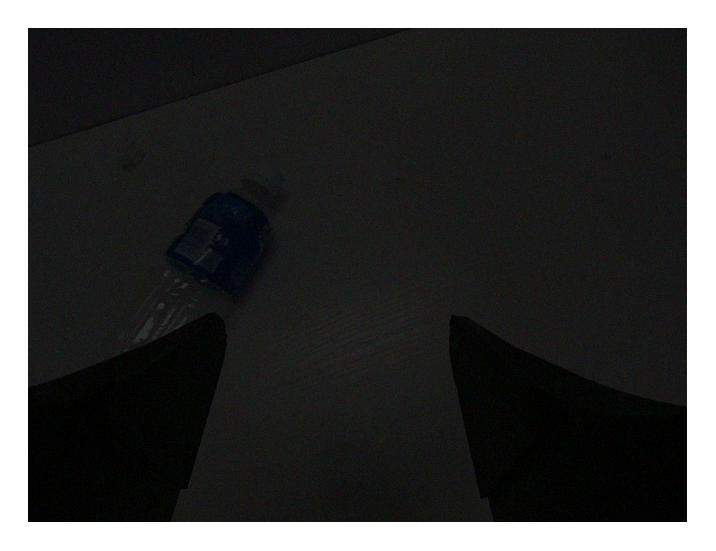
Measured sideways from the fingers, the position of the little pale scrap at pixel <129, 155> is 22 centimetres to the left.
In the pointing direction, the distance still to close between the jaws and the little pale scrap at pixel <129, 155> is 26 centimetres.
